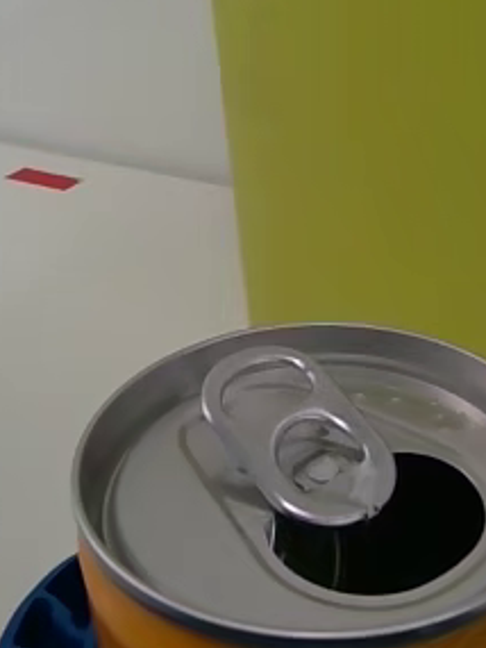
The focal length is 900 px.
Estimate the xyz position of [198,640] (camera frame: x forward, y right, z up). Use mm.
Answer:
(86, -4, -29)

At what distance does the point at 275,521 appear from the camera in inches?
3.93

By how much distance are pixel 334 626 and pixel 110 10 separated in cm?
48.2

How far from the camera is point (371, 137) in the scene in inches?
10.61

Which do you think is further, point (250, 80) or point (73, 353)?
point (73, 353)

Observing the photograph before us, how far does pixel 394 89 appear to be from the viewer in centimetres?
25.8

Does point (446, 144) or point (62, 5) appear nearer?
point (446, 144)

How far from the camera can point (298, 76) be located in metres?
0.27

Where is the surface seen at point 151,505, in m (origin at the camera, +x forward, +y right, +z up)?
(0.103, -0.010, -0.020)

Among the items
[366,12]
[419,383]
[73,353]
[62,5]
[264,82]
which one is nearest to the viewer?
[419,383]

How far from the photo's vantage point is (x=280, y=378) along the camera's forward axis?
4.60 inches

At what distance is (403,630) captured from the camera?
0.273ft

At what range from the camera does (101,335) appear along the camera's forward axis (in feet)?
1.26

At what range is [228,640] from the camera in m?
0.09

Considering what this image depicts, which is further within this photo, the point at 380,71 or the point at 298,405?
the point at 380,71

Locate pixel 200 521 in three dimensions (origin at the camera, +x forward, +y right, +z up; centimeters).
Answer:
(10.0, -0.4, -2.1)

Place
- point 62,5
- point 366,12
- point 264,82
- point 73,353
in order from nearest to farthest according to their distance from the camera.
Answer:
point 366,12
point 264,82
point 73,353
point 62,5

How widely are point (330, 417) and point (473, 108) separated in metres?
0.17

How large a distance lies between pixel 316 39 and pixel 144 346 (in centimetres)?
16.0

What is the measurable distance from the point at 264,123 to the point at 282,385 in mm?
195

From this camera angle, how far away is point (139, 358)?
367mm

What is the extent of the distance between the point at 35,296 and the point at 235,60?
0.17 meters

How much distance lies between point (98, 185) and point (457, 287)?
0.968ft
